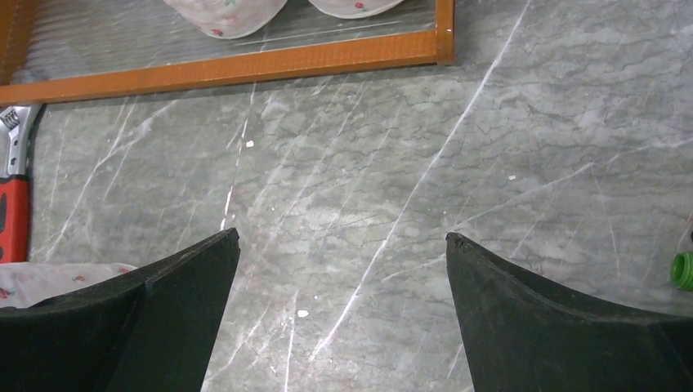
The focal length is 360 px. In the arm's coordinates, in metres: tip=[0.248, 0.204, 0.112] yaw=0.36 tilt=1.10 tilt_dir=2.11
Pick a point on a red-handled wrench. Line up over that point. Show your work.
Red-handled wrench: pixel (18, 116)
Going straight down, the gripper lands at: (394, 250)
Offset right in the picture ≈ -0.403 m
Offset up in the picture ≈ 0.147 m
Picture right, in the arm's axes = (cos(yaw), sin(yaw)) = (cos(0.36), sin(0.36)) = (0.936, 0.352)
Picture up, in the arm's axes = (-sin(yaw), cos(yaw)) = (-0.352, 0.936)
Move = offset right × picture right + offset up × picture up = -0.403 × (0.936, 0.352) + 0.147 × (-0.352, 0.936) = (-0.429, -0.004) m
Goal = tip + move = (0.248, 0.204) + (-0.429, -0.004) = (-0.181, 0.200) m
Distance to move = √((-0.429)² + (-0.004)²) = 0.429 m
Already lined up (within 0.02 m)? 0.429 ≥ 0.02, so no
